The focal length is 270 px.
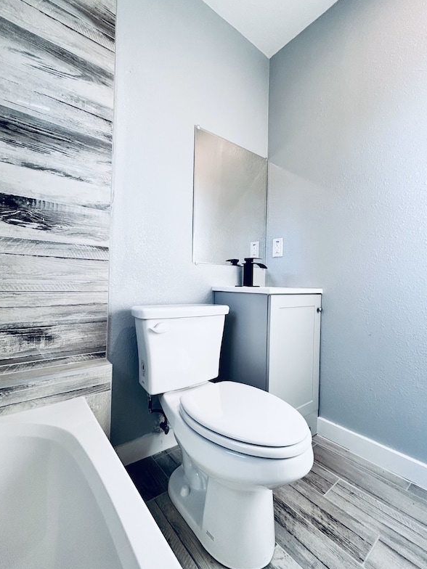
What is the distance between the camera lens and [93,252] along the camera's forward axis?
1.16m

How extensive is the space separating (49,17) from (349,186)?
151 centimetres

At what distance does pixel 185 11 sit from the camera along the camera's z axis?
145 centimetres

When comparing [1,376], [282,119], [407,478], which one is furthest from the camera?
[282,119]

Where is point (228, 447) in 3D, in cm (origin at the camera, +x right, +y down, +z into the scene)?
(4, 47, 78)

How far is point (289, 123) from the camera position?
1.74 m

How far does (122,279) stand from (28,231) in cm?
40

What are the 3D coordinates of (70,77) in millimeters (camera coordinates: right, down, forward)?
(-576, -839, 1091)

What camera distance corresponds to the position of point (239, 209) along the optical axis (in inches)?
67.8

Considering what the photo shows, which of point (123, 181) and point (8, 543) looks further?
point (123, 181)

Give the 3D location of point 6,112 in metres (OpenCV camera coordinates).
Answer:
(-0.74, -0.62, 0.97)

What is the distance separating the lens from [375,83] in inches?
52.6

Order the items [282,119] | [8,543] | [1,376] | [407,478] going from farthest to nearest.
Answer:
[282,119] → [407,478] → [1,376] → [8,543]

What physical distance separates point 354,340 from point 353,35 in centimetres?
164

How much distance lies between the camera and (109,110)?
118 centimetres

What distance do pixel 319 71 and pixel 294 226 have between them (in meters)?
0.91

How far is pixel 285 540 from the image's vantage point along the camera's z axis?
92cm

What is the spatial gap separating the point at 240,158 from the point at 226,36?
0.72 meters

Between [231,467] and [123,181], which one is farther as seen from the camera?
[123,181]

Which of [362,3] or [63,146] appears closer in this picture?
[63,146]

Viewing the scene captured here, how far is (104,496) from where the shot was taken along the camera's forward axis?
0.56 meters

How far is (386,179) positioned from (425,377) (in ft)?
3.05

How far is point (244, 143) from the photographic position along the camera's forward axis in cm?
174
